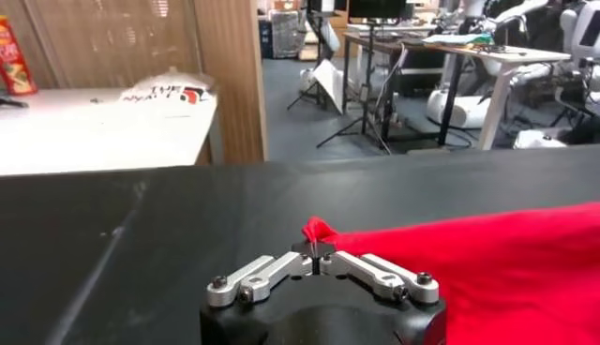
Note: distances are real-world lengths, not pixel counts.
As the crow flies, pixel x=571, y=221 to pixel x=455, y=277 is 9.8 centimetres.
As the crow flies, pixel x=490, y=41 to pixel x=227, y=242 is 187.0 centimetres.
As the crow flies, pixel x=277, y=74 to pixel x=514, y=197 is 475.6 centimetres.
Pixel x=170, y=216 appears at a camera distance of 38.5 centimetres.
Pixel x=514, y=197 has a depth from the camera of 41.6 centimetres.
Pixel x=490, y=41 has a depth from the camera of 163.6 centimetres.
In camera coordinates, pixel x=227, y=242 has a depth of 34.4 centimetres.
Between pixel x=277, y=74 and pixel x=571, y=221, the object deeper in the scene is pixel x=277, y=74.
